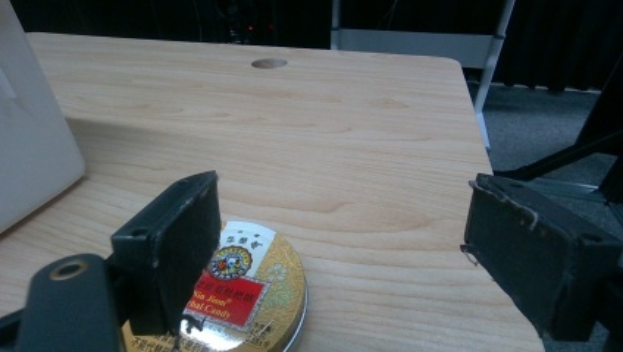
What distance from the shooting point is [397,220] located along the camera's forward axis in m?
0.182

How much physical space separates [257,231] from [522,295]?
0.335 feet

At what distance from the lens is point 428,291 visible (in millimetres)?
145

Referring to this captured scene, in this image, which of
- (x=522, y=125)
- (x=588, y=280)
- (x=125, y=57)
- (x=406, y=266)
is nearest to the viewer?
(x=588, y=280)

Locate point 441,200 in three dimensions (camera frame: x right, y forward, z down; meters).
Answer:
(0.081, 0.196, 0.014)

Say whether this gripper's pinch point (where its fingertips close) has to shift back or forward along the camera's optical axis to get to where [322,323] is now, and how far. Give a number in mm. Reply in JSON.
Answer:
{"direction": "forward", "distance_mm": 21}

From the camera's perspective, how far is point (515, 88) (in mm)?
2010

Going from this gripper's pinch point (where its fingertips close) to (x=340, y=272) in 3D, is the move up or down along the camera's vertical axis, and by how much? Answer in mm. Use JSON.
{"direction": "down", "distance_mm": 38}

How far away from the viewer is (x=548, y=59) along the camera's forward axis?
184.6 centimetres

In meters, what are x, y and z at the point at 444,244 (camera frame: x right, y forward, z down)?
(0.071, 0.167, 0.036)

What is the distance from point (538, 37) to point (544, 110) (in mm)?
433

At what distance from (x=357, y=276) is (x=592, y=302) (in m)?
0.098

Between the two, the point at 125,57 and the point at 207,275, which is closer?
the point at 207,275

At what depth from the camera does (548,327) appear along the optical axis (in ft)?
0.216

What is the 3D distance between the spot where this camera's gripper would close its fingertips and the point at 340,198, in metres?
0.087

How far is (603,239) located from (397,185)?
149mm

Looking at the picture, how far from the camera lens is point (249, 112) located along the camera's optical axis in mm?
302

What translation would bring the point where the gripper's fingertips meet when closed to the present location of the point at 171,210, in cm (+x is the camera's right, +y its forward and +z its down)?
(-4.1, -4.0, -0.1)

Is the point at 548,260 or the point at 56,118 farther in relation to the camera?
the point at 56,118

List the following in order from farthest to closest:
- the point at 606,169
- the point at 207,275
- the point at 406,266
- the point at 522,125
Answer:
1. the point at 522,125
2. the point at 606,169
3. the point at 406,266
4. the point at 207,275

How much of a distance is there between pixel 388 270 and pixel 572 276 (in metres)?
0.098

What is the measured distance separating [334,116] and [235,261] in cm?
19.1

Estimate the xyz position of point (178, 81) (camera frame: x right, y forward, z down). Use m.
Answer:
(-0.155, 0.375, -0.113)

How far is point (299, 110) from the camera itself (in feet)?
0.991

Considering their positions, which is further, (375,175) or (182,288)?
(375,175)

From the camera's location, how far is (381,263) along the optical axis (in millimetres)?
158

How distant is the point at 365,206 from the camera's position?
0.192 metres
